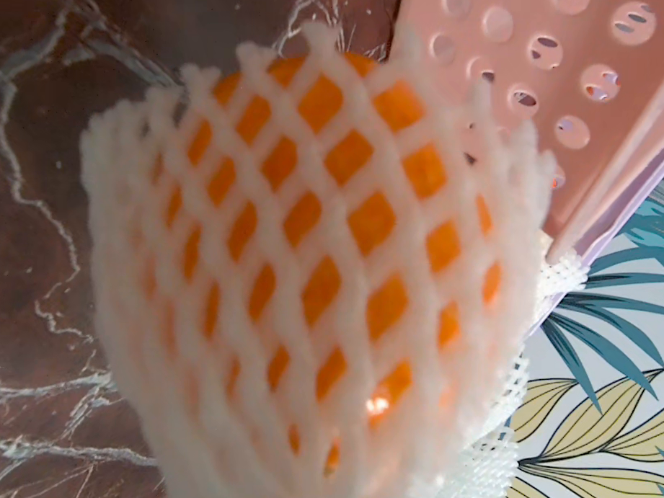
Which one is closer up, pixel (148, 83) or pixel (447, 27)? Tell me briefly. Looks like pixel (148, 83).
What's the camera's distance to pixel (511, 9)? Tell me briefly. Close to 13.0 centimeters.
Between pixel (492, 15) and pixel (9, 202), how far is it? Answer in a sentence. They're about 13.3 centimeters apart.
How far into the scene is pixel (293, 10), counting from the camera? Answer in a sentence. I'd estimate 12.9 centimeters.
